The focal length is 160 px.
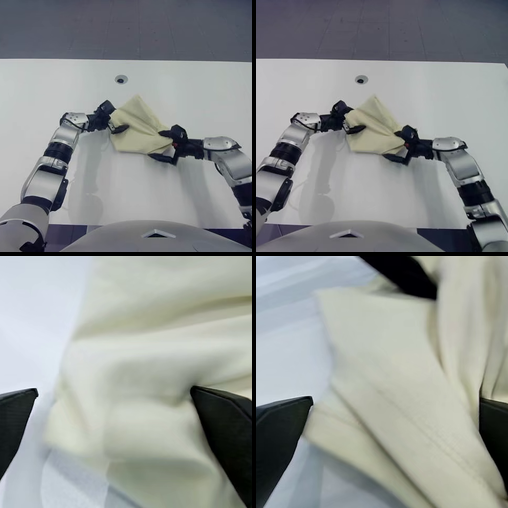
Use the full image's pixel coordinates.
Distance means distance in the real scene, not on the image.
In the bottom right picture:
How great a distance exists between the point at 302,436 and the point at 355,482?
0.121ft

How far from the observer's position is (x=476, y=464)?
0.212ft

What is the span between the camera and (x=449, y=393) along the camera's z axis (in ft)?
0.260

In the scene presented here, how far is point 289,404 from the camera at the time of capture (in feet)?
0.261

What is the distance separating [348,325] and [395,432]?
83 millimetres

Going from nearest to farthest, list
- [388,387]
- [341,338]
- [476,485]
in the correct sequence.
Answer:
[476,485] < [388,387] < [341,338]

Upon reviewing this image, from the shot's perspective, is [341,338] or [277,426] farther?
[341,338]

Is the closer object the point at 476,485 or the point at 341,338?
the point at 476,485

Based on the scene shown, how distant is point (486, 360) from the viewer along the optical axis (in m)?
0.087

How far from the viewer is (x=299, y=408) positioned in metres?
0.084

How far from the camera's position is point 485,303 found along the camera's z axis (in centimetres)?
9.7

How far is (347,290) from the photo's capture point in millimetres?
137

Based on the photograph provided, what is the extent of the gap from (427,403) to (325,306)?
0.360 ft

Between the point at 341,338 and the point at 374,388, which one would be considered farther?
the point at 341,338

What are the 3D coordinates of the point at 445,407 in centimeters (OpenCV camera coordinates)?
(3.0, 1.2, 7.5)

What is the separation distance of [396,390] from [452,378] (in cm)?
3.2

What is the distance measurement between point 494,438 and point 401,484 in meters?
0.044

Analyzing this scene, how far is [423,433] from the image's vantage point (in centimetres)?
7.0

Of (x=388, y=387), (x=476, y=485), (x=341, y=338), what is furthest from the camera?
(x=341, y=338)

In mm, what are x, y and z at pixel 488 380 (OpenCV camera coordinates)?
(58, -1, 85)

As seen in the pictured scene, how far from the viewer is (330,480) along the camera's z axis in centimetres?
9.2

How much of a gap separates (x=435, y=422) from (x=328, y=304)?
11.8cm

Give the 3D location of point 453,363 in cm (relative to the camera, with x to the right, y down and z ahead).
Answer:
(4.0, -1.1, 9.0)
